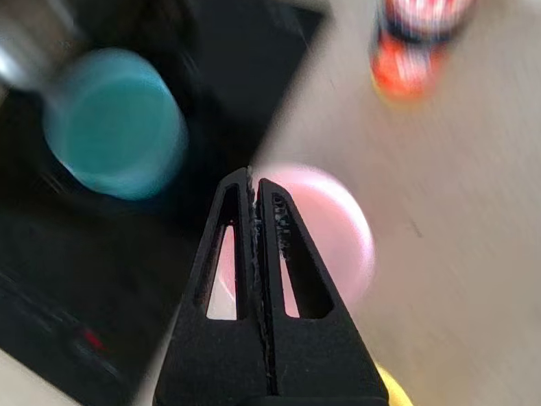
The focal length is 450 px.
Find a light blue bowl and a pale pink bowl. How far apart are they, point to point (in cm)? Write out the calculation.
Light blue bowl: pixel (114, 128), depth ≈ 35.7 cm
Pale pink bowl: pixel (328, 207), depth ≈ 35.4 cm
Offset in the image plane ≈ 18.2 cm
Depth offset = 35.7 - 35.4 = 0.3 cm
Distance = √(offset in the image plane² + depth offset²) = √(18.2² + 0.3²) = 18.2 cm
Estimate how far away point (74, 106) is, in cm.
36.3
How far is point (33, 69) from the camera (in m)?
0.436
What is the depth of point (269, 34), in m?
0.413
